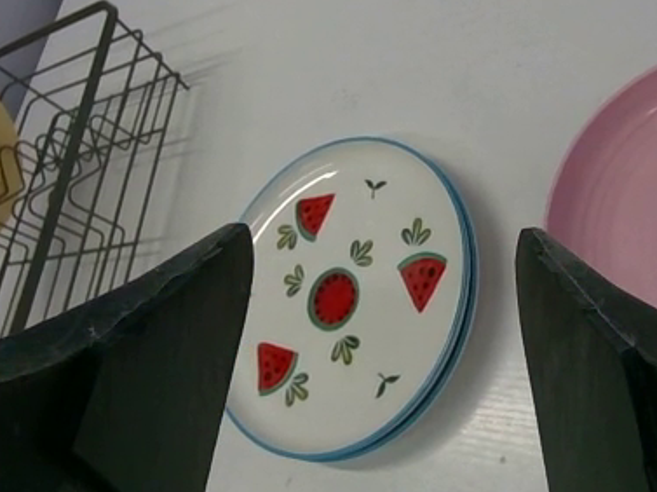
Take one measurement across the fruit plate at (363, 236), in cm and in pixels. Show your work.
Real span ≈ 20.6 cm
Opposite edges: (341, 457), (368, 139)
Apparent span = √((368 − 341)² + (457 − 139)²) = 319 px
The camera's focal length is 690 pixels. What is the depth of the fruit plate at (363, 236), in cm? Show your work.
Depth = focal length × real span / apparent span = 690 × 20.6 / 319 = 44.6 cm
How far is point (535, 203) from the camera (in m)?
0.41
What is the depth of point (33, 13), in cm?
94.6
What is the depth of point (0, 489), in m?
0.06
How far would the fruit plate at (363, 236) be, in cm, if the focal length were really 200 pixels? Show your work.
Depth = focal length × real span / apparent span = 200 × 20.6 / 319 = 12.9 cm
